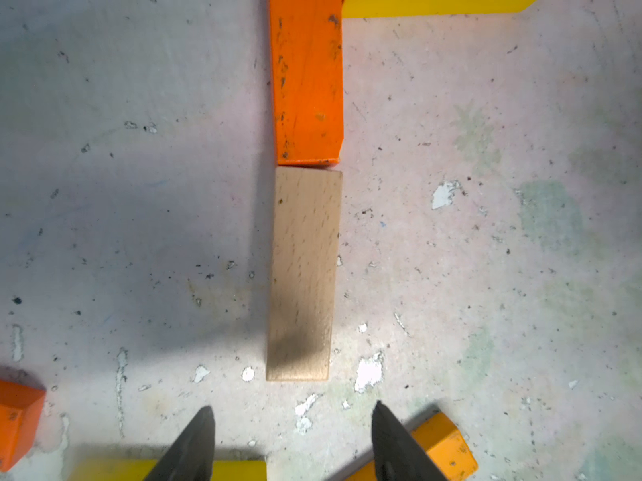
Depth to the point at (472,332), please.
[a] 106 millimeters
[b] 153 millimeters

b

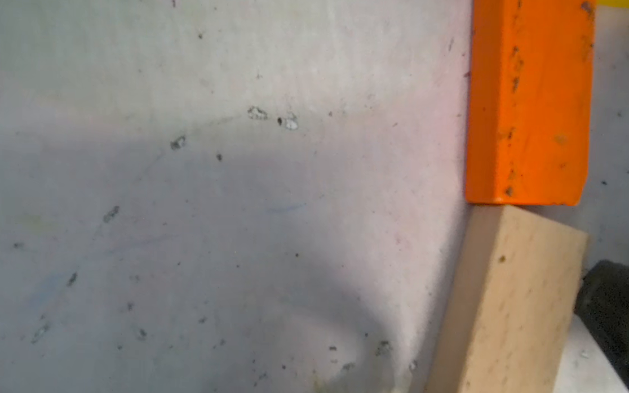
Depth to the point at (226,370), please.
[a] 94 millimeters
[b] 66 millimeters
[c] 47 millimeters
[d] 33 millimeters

a

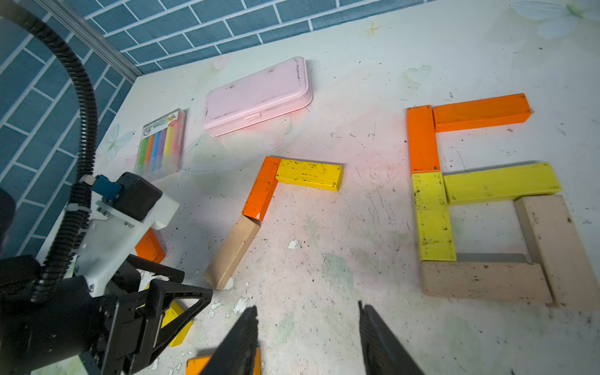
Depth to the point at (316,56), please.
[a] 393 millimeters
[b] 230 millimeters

a

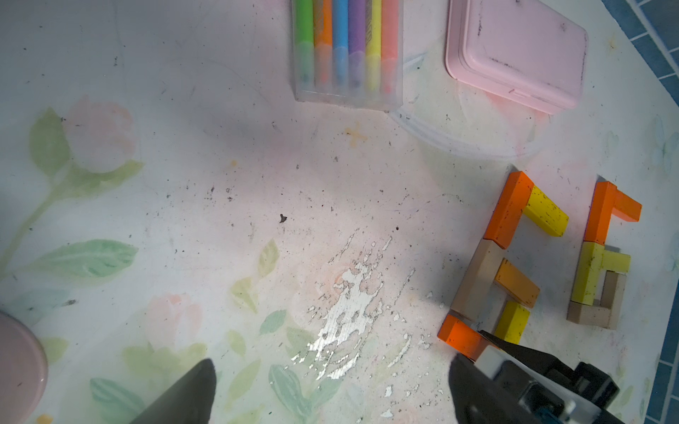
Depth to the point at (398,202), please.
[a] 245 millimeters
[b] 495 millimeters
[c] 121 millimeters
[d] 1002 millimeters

a

